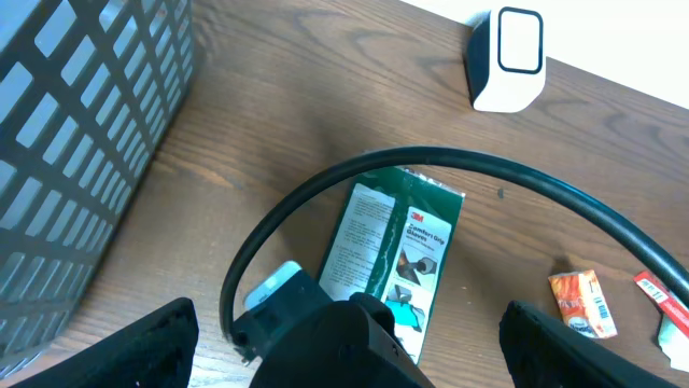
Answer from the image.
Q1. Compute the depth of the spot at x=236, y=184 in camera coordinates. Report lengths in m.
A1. 0.391 m.

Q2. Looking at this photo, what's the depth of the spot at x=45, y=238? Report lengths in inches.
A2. 8.6 in.

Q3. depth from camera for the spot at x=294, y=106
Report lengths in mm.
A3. 437 mm.

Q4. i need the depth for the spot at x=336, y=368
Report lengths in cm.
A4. 10.6 cm.

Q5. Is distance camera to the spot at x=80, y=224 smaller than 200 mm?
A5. No.

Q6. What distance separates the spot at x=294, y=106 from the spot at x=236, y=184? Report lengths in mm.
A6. 124 mm.

